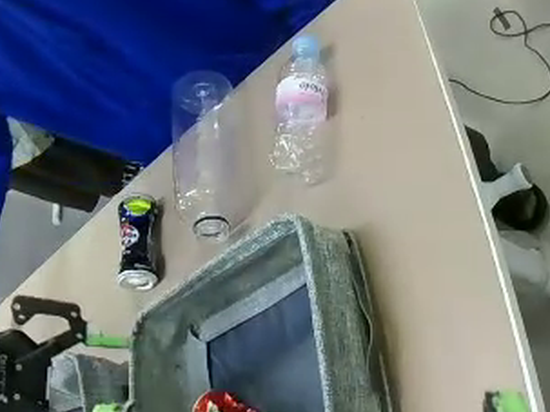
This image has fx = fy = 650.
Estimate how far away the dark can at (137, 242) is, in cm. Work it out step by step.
Physical span ≈ 13.4 cm
Edges: (137, 195), (137, 289)
Span in the image = 289 − 195 = 94 px
Distance = focal length × physical span ÷ span in the image = 650 × 13.4 ÷ 94 = 92.7 cm
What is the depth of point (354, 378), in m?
0.52
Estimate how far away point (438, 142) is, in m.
0.59
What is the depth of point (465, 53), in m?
1.61
